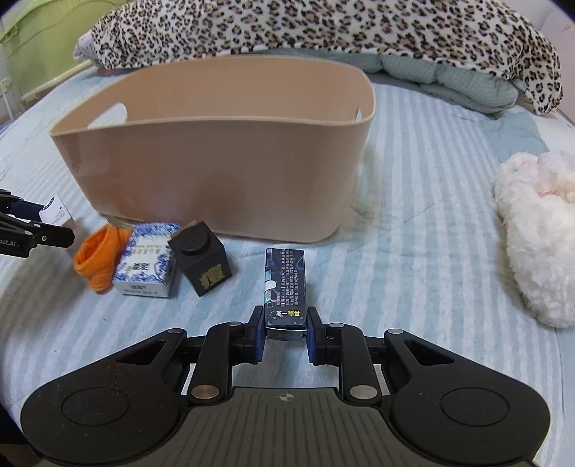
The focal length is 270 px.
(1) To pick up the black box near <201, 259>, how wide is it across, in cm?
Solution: Somewhere near 3 cm.
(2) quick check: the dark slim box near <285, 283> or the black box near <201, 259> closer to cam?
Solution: The dark slim box, by the look of it.
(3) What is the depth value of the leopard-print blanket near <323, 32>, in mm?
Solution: The depth is 440 mm.
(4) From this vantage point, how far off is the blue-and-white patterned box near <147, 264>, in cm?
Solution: Its depth is about 18 cm.
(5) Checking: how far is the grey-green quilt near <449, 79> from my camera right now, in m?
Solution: About 0.45 m.
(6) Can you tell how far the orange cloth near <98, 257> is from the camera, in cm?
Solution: That's 18 cm.
